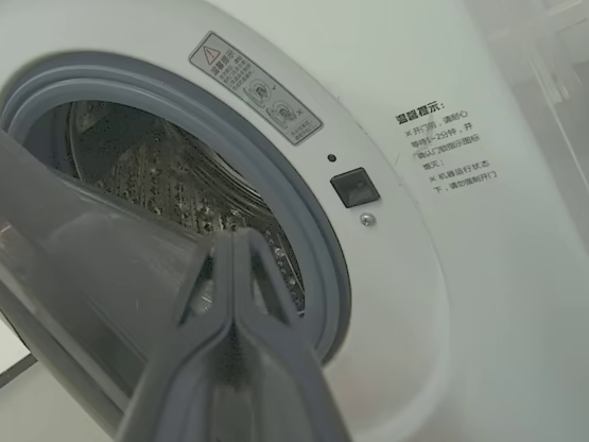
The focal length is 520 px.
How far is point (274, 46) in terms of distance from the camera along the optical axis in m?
0.231

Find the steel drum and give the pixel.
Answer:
(154, 173)

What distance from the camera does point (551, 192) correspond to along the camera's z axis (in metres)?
0.216

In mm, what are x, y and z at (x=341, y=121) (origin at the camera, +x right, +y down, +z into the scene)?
(22, -47, 246)

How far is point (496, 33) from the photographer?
0.637ft

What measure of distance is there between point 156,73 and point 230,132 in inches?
2.10

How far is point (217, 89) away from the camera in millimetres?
262

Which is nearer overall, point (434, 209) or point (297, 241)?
point (434, 209)

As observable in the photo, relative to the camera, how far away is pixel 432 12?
18.3 centimetres

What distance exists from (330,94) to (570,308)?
144 mm

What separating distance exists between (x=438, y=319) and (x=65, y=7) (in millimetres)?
275

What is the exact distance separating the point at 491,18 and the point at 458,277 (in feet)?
0.406

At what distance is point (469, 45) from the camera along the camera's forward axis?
0.187 metres

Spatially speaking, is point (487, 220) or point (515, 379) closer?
point (487, 220)

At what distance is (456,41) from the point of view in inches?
7.39

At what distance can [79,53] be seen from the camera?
0.284 m

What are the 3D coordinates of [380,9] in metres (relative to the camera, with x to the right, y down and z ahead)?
(0.032, -0.078, 0.188)

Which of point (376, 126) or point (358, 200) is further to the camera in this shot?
point (358, 200)
